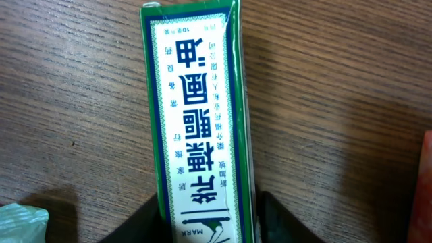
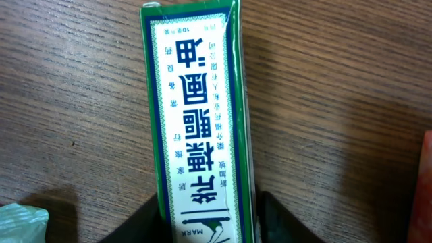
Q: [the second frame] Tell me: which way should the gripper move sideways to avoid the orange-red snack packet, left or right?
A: left
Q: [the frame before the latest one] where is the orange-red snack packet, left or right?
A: right
